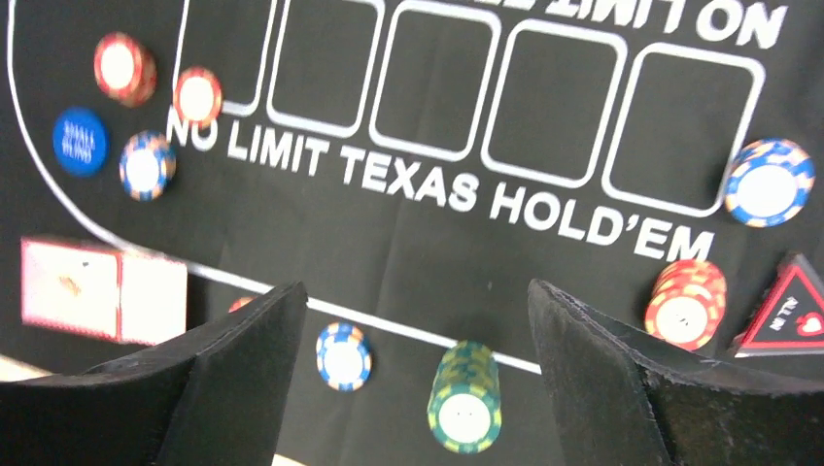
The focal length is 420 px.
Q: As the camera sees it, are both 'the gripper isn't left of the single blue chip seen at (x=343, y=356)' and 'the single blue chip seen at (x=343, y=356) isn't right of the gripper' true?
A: Yes.
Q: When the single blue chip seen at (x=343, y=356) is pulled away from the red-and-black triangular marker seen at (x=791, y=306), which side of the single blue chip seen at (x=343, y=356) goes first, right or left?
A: Left.
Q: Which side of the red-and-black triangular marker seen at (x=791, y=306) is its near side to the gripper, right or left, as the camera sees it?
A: Left.
